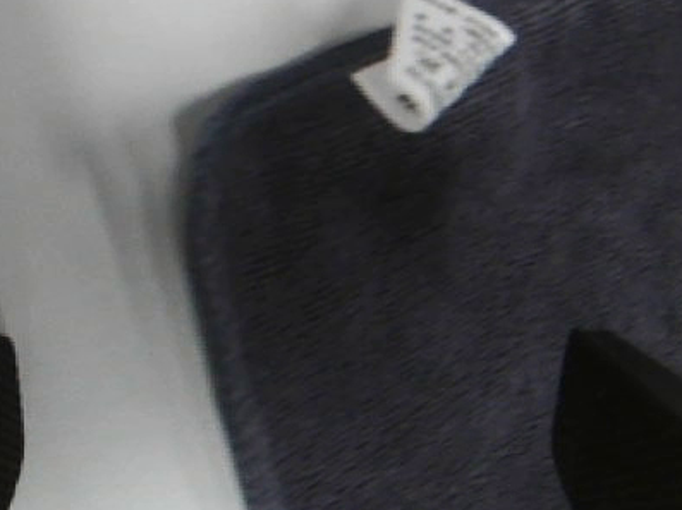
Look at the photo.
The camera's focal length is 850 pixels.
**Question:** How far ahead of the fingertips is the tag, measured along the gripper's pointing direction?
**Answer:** Around 3.5 centimeters.

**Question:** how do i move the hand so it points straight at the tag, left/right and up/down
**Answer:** 2.7 centimeters right, 4.3 centimeters up.

